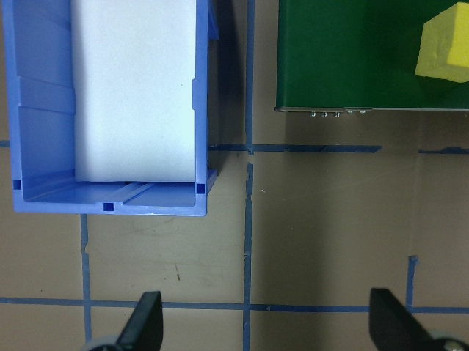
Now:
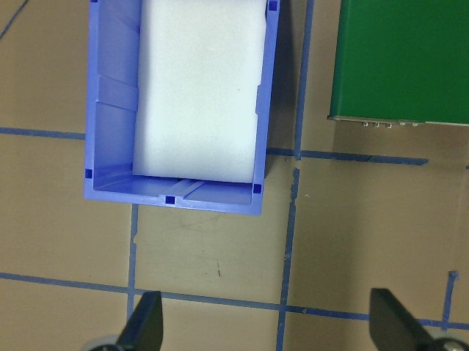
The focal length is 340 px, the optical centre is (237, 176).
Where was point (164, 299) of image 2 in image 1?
[125, 308]
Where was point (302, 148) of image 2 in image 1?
[254, 142]
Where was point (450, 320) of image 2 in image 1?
[413, 305]
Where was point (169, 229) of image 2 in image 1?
[122, 236]
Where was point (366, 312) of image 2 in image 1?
[331, 304]
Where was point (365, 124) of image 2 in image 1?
[313, 114]
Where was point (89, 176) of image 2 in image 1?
[18, 187]
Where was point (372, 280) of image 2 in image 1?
[336, 271]
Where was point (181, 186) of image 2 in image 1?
[125, 191]
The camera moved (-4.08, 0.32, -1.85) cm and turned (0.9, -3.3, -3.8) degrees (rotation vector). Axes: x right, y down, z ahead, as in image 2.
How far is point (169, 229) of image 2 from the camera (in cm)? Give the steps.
Same point in image 1: (122, 236)
Lens distortion: small
With the camera's turn undone = (122, 236) rotated by (-0.9, 3.3, 3.8) degrees = (139, 233)
Shift in x = 139 - 169 = -30 px
Pixels from centre = 139 - 237 = -98 px
Depth = (focal length · move right - pixels from centre · move ahead) / shift = (340 · (-4.08) - (-98) · (-1.85)) / (-30) = (-1387.2 - 181.3) / (-30) = -1568.5 / (-30) = 52.3 cm
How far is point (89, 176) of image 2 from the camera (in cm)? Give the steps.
Same point in image 1: (18, 187)
Lens distortion: small
With the camera's turn undone = (18, 187) rotated by (-0.9, 3.3, 3.8) degrees = (44, 178)
Shift in x = 44 - 89 = -45 px
Pixels from centre = 44 - 237 = -193 px
Depth = (focal length · move right - pixels from centre · move ahead) / shift = (340 · (-4.08) - (-193) · (-1.85)) / (-45) = (-1387.2 - 357.05) / (-45) = -1744.25 / (-45) = 38.8 cm
